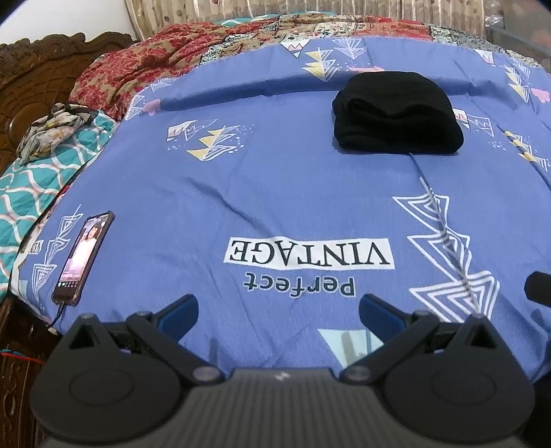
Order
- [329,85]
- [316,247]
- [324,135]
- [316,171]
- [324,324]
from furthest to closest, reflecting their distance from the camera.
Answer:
[329,85], [324,135], [316,171], [316,247], [324,324]

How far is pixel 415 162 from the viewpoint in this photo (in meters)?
0.33

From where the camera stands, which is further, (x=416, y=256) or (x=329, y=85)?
(x=329, y=85)

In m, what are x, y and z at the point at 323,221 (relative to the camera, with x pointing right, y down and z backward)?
(0.045, -0.021, -0.282)

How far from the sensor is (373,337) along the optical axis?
0.628 feet

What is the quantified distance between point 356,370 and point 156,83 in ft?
3.08

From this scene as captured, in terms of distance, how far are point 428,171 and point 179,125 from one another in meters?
0.54

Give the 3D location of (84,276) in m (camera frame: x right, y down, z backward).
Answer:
(-0.279, 0.052, -0.282)

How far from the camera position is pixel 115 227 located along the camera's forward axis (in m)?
0.34

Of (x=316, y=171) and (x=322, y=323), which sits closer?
(x=322, y=323)

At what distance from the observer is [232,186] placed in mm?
337

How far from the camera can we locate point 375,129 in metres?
0.34

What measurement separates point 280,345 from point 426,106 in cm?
35.5

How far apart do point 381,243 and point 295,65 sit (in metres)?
0.52

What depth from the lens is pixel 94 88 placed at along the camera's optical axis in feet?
2.06

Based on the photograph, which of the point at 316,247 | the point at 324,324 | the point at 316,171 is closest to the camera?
the point at 324,324

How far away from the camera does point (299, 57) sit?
54.3 cm

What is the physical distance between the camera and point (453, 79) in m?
0.45

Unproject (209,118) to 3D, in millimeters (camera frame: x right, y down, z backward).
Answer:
(-169, -279, -532)

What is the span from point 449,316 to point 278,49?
720mm

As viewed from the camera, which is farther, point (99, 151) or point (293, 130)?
point (99, 151)

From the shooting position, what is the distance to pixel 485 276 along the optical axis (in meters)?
0.19

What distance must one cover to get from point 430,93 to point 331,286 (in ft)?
1.16
